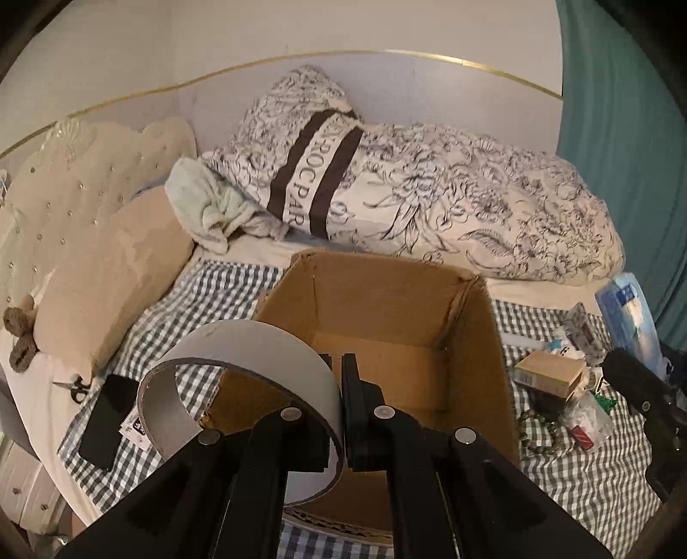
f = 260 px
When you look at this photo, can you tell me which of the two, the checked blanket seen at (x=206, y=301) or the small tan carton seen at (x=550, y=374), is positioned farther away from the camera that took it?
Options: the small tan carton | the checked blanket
the checked blanket
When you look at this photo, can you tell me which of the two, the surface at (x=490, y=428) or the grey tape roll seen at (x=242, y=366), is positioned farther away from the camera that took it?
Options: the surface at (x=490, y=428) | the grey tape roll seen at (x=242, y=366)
the surface at (x=490, y=428)
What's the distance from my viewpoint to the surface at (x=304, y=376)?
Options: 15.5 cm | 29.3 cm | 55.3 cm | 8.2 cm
8.2 cm
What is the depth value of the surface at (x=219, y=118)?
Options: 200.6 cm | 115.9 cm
115.9 cm
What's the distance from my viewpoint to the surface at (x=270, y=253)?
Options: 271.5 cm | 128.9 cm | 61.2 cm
61.2 cm
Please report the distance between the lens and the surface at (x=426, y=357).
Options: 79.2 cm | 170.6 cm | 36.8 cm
36.8 cm
